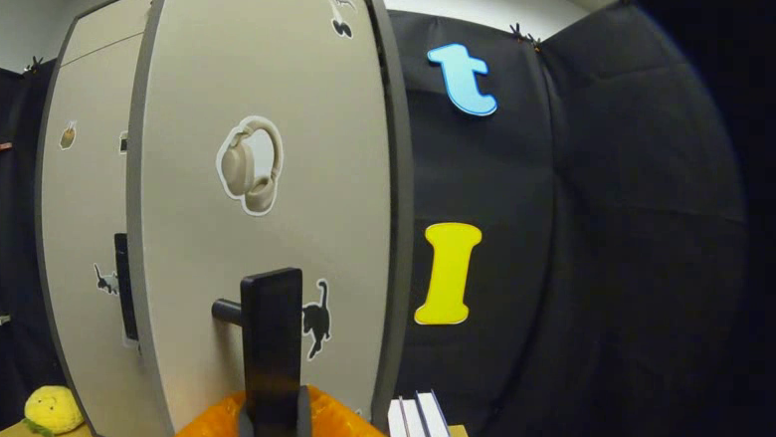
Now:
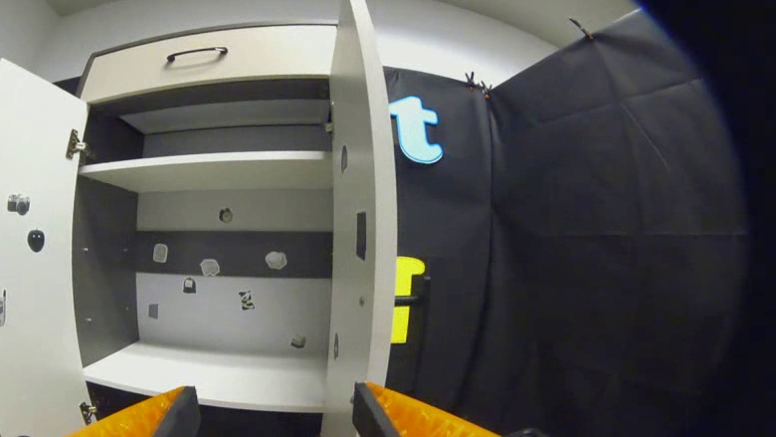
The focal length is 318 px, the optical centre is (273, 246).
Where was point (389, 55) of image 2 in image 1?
[419, 3]
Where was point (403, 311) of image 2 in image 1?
[451, 284]
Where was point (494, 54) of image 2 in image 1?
[535, 10]
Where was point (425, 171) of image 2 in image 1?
[479, 125]
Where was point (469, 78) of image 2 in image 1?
[514, 29]
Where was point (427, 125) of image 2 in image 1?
[477, 75]
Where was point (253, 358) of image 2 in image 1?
hidden
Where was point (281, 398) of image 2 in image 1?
hidden
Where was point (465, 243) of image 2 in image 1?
[526, 210]
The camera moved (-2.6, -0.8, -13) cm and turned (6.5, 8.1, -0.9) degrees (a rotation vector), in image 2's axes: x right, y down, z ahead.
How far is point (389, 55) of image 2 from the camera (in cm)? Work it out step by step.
Same point in image 1: (419, 3)
Lens distortion: too large to triangulate
Depth: about 91.8 cm
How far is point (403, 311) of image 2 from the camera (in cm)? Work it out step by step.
Same point in image 1: (451, 284)
Lens distortion: too large to triangulate
Depth: about 90.1 cm
